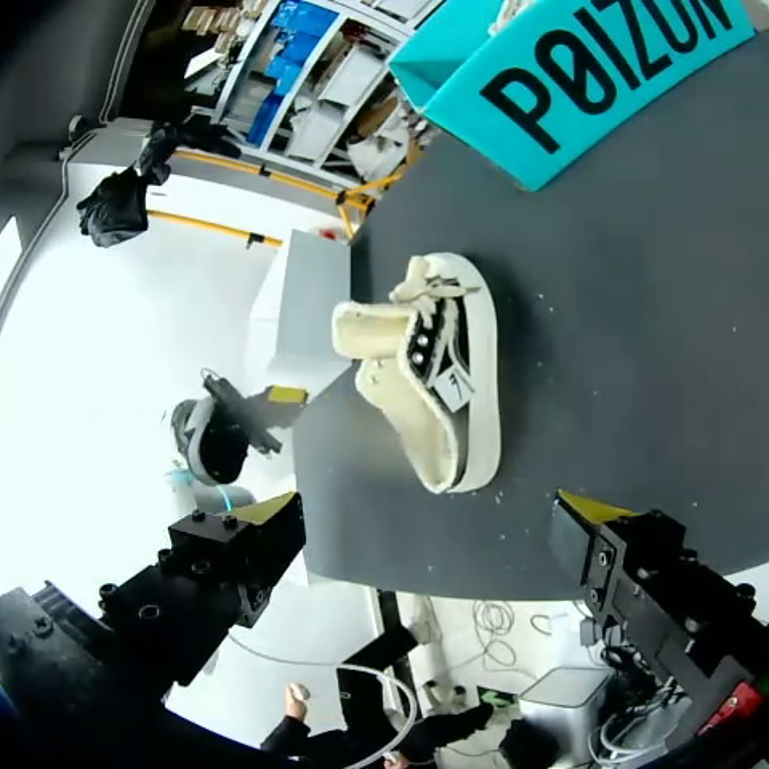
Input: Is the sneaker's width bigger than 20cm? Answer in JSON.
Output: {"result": false}
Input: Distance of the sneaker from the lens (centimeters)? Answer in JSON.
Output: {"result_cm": 29.5}
